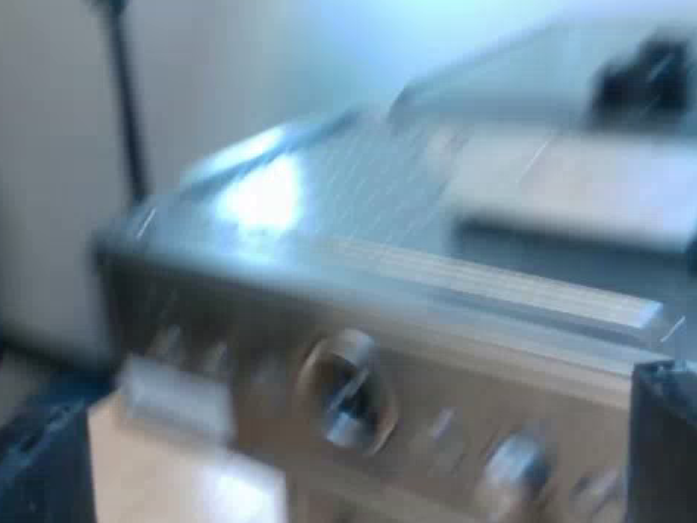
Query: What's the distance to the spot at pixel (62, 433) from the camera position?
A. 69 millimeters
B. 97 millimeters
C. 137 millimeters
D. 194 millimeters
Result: B
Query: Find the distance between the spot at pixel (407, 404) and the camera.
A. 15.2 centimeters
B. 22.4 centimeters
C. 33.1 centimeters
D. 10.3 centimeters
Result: C
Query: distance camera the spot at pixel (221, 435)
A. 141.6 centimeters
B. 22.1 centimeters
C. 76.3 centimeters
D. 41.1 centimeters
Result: D
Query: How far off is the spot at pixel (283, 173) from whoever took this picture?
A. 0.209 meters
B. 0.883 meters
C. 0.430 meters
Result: C
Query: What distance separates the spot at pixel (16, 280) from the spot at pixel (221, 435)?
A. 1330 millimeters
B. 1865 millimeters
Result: B
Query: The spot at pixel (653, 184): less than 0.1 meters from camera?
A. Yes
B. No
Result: B
